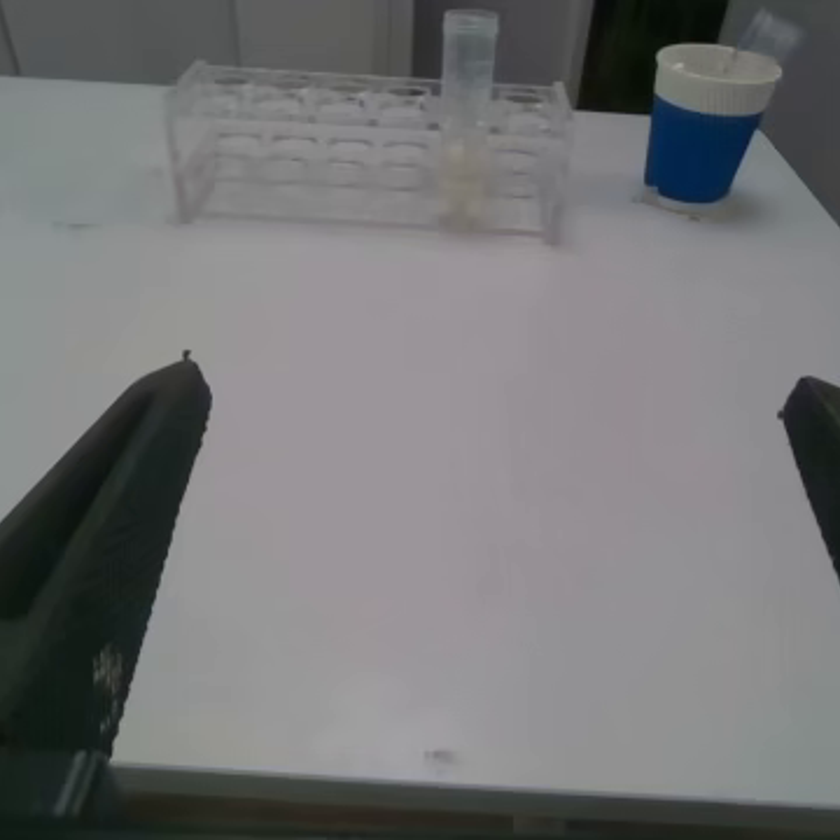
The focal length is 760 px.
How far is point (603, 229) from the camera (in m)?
0.49
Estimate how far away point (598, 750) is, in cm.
23.0
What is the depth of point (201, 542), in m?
0.28
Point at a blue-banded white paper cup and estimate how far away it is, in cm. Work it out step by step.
Position in the image: (715, 82)
Edge pixels: (704, 207), (720, 44)
Apparent size = sqrt((720 - 704)^2 + (207 - 44)^2) = 164 px
Physical size ≈ 10.4 cm
Distance = focal length * physical size / apparent size = 760 * 10.4 / 164 = 48.2 cm
